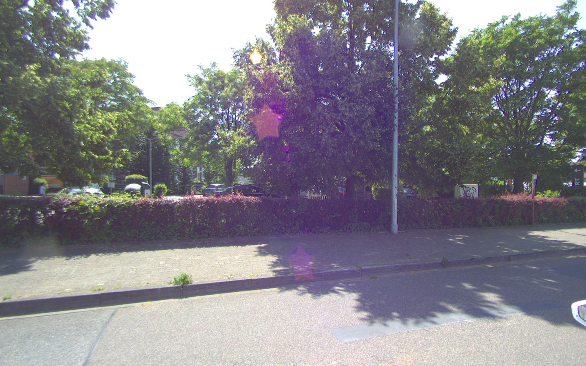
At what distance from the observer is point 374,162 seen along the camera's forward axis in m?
10.3

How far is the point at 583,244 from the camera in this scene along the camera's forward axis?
8.25 meters

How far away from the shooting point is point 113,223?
667 centimetres

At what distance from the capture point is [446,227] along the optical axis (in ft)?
34.2

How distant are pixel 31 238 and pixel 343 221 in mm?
7363

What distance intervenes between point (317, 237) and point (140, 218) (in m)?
4.37

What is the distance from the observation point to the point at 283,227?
8.25 meters

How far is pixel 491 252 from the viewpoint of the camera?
6921 millimetres

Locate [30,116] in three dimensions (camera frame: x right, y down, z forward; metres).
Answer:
(-7.30, -1.81, 8.28)

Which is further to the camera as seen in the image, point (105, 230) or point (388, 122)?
point (388, 122)

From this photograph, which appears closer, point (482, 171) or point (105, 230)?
point (105, 230)

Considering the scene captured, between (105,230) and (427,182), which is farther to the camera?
(427,182)

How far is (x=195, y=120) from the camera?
22.8m

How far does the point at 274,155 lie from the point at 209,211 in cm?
567

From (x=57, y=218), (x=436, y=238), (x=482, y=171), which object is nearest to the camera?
(x=57, y=218)

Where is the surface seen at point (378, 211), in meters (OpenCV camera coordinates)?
(2.59, 0.77, 9.28)

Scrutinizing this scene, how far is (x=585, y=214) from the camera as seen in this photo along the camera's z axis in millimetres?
14368

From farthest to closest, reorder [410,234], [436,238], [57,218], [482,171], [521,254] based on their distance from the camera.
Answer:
[482,171], [410,234], [436,238], [521,254], [57,218]

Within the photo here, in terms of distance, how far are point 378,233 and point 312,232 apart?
2.03 m

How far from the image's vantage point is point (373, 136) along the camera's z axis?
9.09m

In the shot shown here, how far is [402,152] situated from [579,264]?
6535 mm

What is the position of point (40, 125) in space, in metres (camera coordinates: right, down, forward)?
(-6.82, -1.54, 8.04)

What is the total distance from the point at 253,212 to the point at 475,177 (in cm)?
1991
